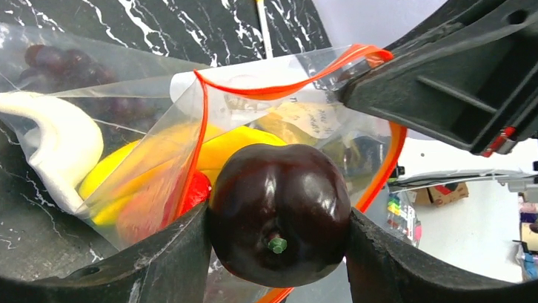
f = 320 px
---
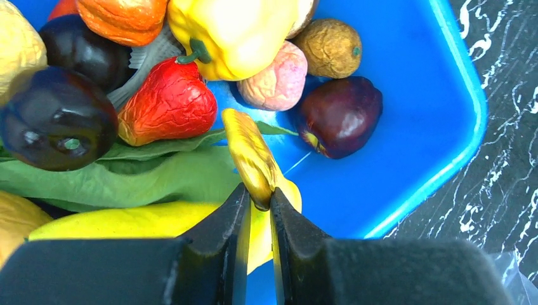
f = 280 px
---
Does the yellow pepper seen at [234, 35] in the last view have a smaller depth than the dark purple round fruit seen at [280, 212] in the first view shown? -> No.
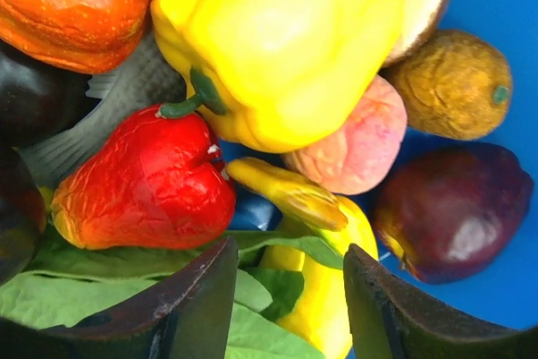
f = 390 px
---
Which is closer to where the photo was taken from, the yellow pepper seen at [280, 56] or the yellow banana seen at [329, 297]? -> The yellow pepper.
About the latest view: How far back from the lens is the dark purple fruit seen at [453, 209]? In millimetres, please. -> 179 mm.
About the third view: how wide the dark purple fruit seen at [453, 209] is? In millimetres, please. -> 78 mm.
